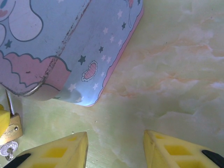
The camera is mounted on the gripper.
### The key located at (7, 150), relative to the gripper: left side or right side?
Left

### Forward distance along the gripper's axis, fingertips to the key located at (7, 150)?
36 millimeters

